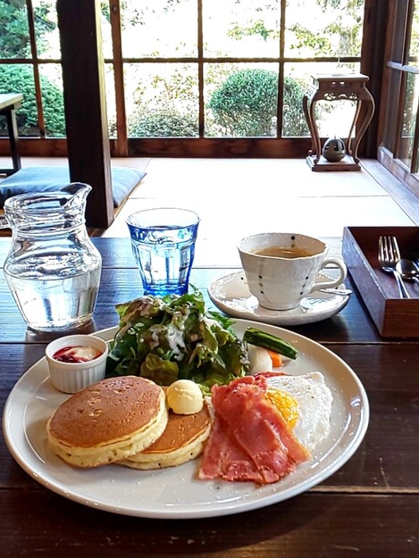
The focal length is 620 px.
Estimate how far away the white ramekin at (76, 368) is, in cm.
73.3
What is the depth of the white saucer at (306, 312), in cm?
97.7
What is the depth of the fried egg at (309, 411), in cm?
67.5
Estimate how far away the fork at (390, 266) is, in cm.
115.2
